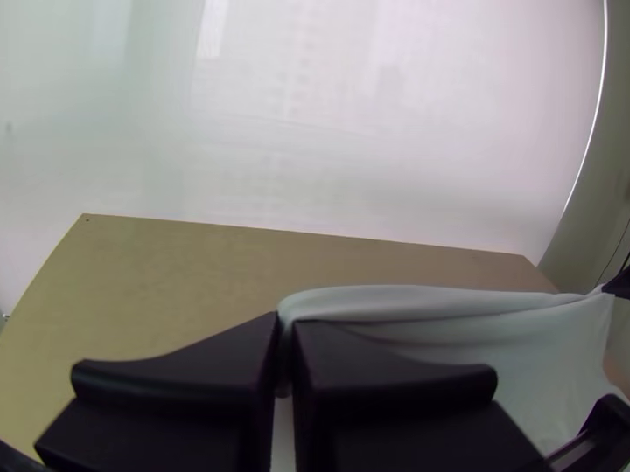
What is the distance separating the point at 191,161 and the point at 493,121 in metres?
0.69

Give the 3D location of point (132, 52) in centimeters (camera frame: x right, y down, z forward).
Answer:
(-29.1, -31.0, 36.3)

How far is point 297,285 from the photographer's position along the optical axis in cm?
45.8

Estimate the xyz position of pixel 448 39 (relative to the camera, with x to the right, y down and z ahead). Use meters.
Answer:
(0.289, -0.407, 0.488)

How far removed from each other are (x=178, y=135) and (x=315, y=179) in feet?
0.88

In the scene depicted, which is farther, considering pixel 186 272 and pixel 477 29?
pixel 477 29

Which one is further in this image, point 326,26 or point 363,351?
point 326,26

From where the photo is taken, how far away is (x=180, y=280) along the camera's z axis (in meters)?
0.40

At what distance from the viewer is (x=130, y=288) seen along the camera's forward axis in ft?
1.16

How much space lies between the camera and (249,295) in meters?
0.41

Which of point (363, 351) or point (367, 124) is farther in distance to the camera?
point (367, 124)

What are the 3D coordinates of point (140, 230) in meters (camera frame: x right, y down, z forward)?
(-0.307, -0.011, 0.472)

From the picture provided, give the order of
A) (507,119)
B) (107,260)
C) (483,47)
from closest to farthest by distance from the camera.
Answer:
(107,260), (483,47), (507,119)

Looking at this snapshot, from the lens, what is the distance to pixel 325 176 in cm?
58.2

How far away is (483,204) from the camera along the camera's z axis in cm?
73.5

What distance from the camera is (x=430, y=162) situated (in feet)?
2.06

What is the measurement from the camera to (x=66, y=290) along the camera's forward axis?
12.07 inches

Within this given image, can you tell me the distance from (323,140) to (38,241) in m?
0.66

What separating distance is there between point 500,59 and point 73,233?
3.216 feet

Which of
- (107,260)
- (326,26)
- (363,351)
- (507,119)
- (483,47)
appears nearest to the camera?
(363,351)

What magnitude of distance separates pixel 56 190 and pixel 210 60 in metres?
0.39

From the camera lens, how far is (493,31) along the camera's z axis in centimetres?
49.0

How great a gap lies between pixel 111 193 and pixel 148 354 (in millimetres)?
353
